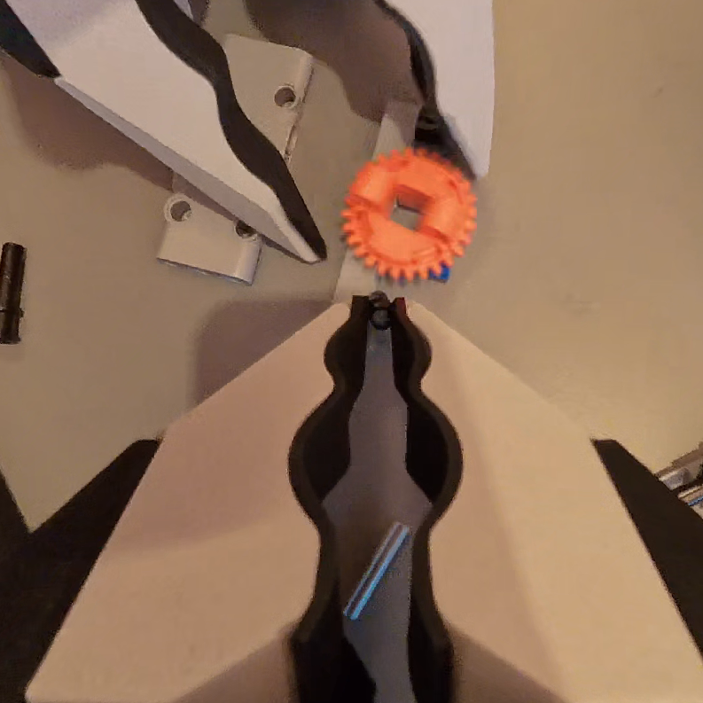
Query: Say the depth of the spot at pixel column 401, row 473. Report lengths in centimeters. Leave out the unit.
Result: 16.1
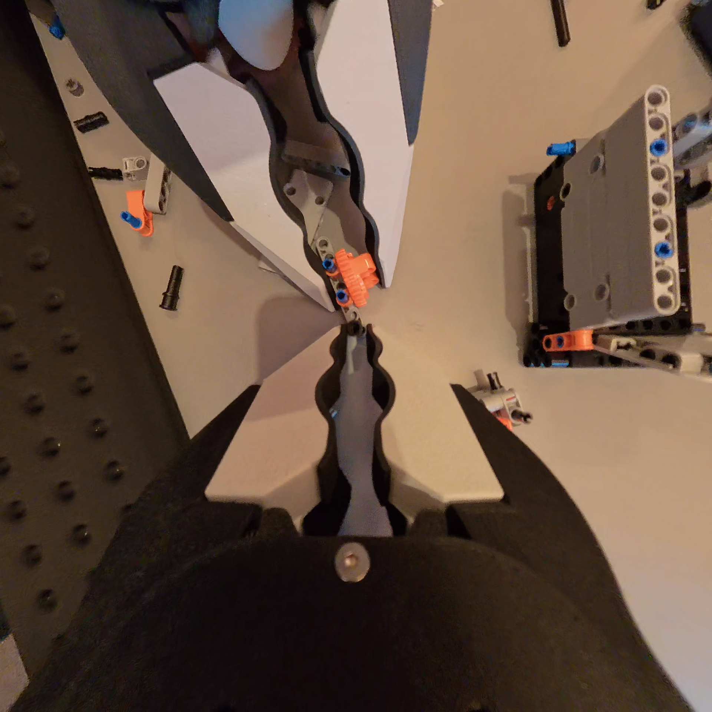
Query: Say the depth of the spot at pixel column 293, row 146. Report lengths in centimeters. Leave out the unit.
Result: 16.0
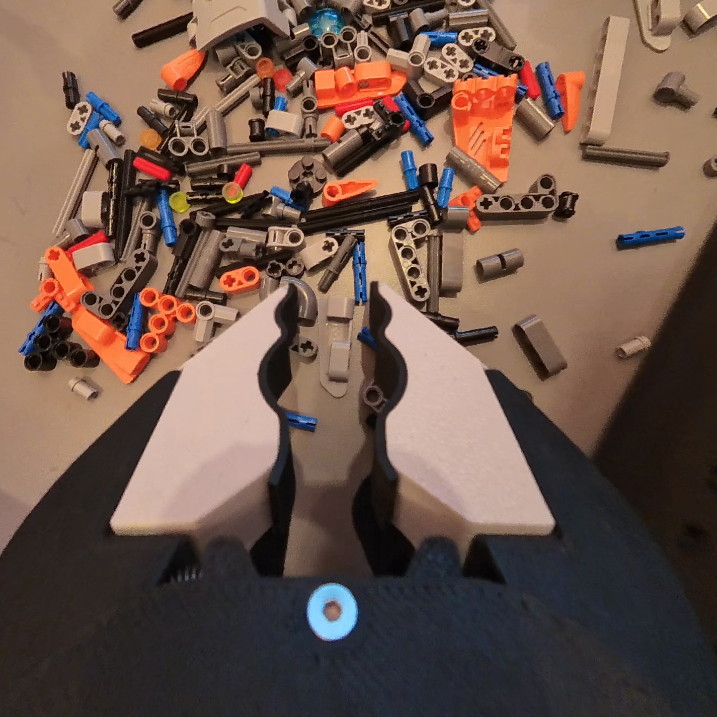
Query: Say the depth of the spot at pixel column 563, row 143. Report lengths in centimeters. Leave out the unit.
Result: 16.7
